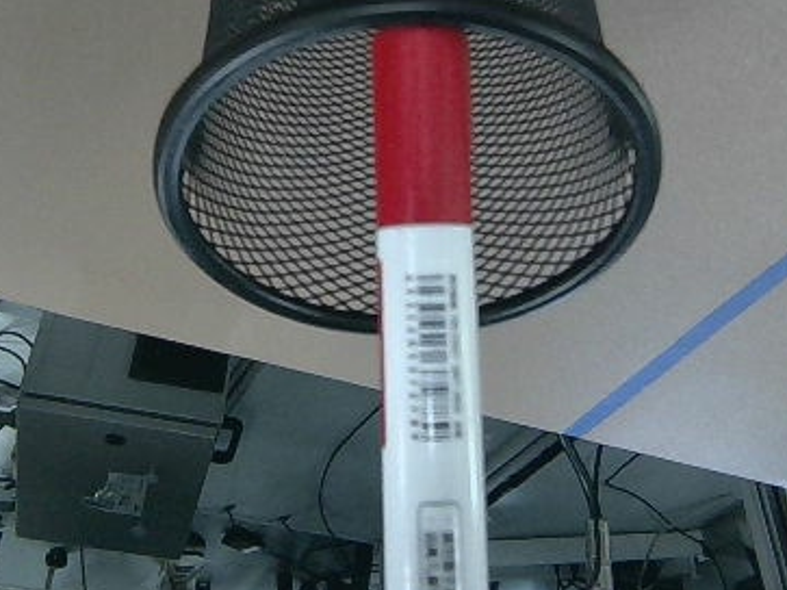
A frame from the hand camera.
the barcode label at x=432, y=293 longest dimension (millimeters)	23
